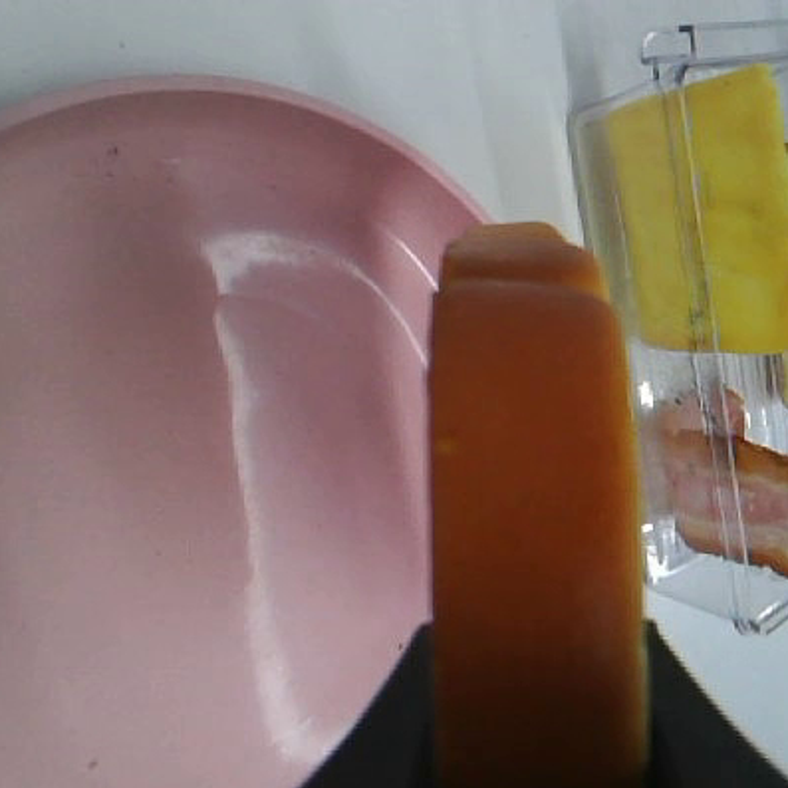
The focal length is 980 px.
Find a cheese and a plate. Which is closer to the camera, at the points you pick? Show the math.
Cheese: pixel (757, 286), depth ≈ 28.9 cm
Plate: pixel (165, 278), depth ≈ 23.2 cm
Depths: 23.2 < 28.9
Closer: plate
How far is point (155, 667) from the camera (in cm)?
23.6
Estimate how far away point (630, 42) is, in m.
0.35
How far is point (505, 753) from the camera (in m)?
0.08
